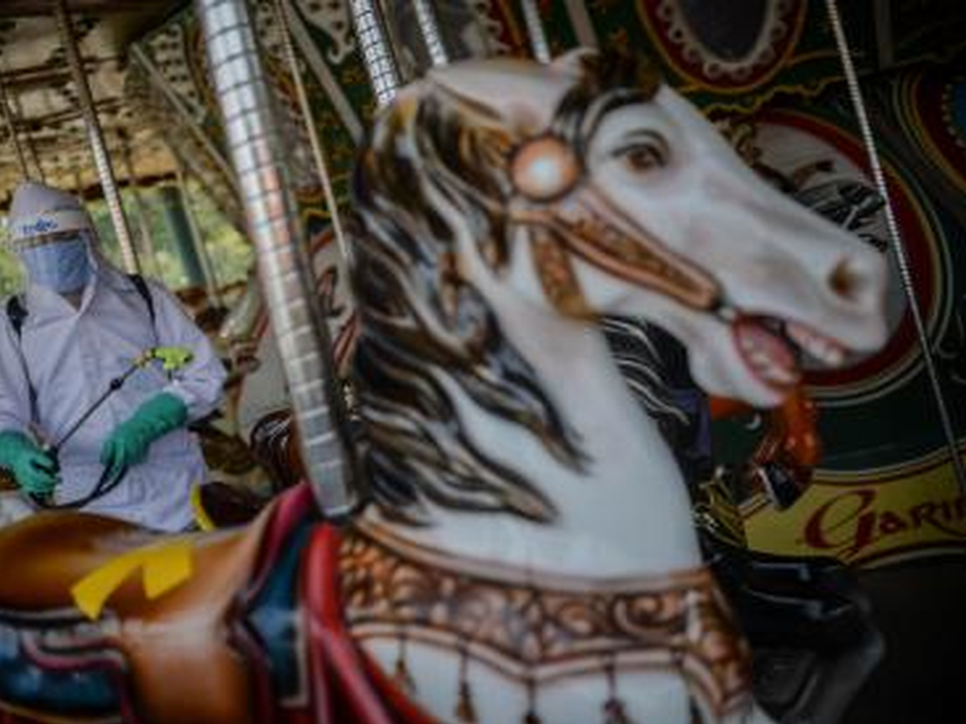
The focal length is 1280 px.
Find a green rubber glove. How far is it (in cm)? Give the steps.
Location: (143, 433)
Endpoints: (106, 464), (177, 398)
Span in pixels = sqrt((177 - 106)^2 + (464 - 398)^2) = 97 px
True span ≈ 23.6 cm
Depth = focal length * true span / span in pixels = 1280 * 23.6 / 97 = 311.4 cm
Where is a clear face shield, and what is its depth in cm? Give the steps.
Location: (59, 259)
Endpoints: (11, 246), (93, 264)
Span in pixels = sqrt((93 - 11)^2 + (264 - 246)^2) = 84 px
True span ≈ 22.1 cm
Depth = focal length * true span / span in pixels = 1280 * 22.1 / 84 = 336.8 cm
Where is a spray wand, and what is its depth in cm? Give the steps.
Location: (114, 385)
Endpoints: (48, 506), (167, 346)
Span in pixels = sqrt((167 - 48)^2 + (506 - 346)^2) = 199 px
True span ≈ 47.1 cm
Depth = focal length * true span / span in pixels = 1280 * 47.1 / 199 = 303.0 cm
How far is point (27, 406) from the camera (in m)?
3.389
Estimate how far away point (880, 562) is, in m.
4.760
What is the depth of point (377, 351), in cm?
225.7
